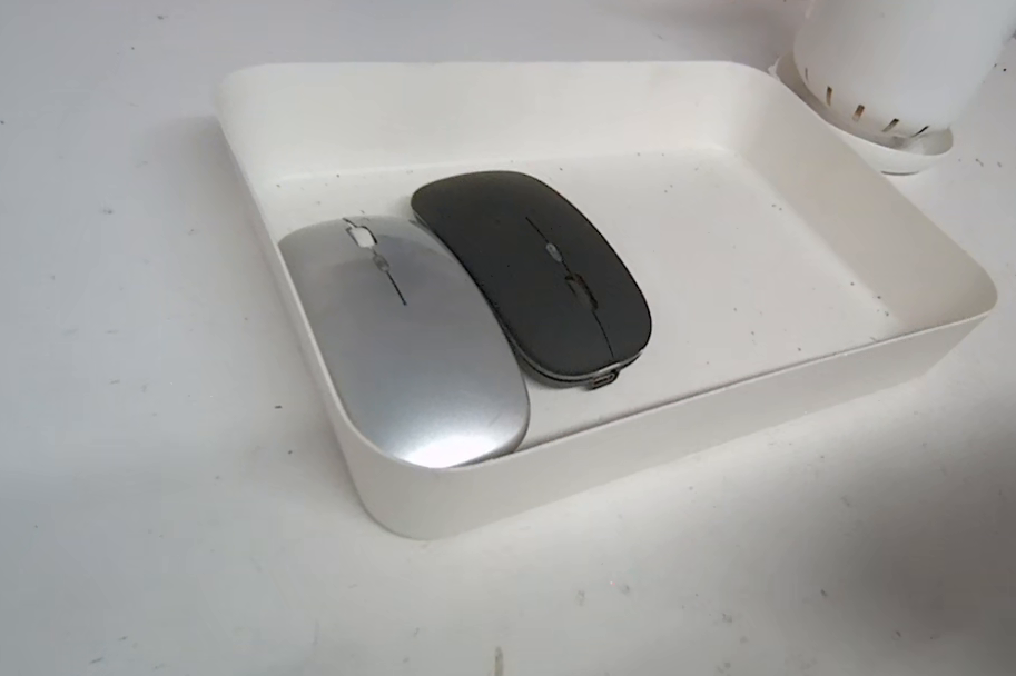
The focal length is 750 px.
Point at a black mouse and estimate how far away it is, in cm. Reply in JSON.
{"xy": [539, 258], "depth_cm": 27.5}
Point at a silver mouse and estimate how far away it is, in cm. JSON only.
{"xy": [405, 327], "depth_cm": 23.1}
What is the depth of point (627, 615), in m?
0.217
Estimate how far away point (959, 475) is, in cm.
29.5
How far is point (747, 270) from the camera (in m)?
0.347
